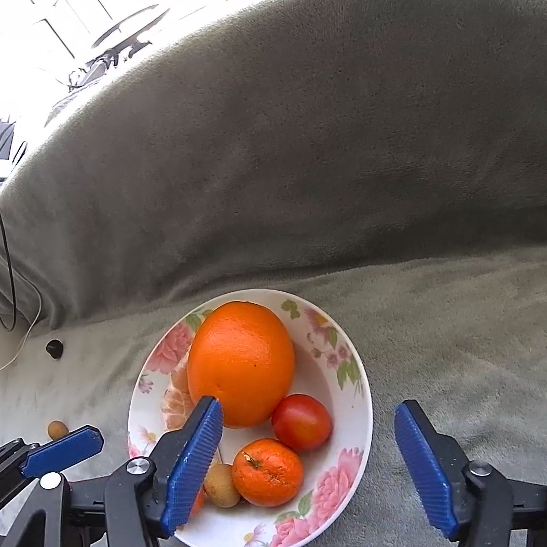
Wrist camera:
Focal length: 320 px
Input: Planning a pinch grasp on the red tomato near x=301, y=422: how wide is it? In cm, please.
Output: Approx. 3.4 cm
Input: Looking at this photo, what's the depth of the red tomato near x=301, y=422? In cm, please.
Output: Approx. 16.8 cm
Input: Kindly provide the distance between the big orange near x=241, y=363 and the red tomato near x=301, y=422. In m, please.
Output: Approx. 0.045 m
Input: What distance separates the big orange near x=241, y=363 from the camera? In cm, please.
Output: Approx. 16.4 cm
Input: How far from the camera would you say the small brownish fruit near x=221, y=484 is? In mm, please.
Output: Approx. 170 mm
